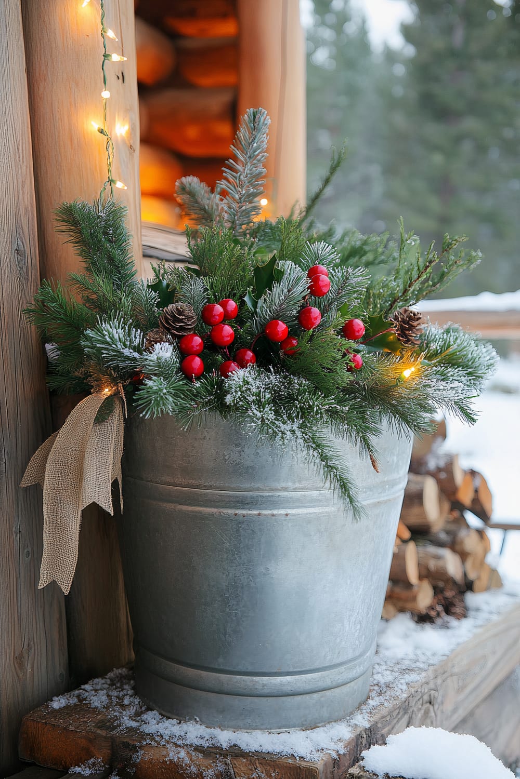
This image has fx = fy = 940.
Find the true width of the galvanized metal bucket. I need it in inches.
Answer: around 12.8 in
How wide does the hand have to open to take the burlap ribbon? I need it in inches.
Answer: around 3.8 in
Estimate the pine branch near [245, 171]'s real width, not how big it looks in the image. I need it in inches.
Answer: around 1.8 in
The cluster of red berries length? I need it in inches.
Answer: around 7.0 in
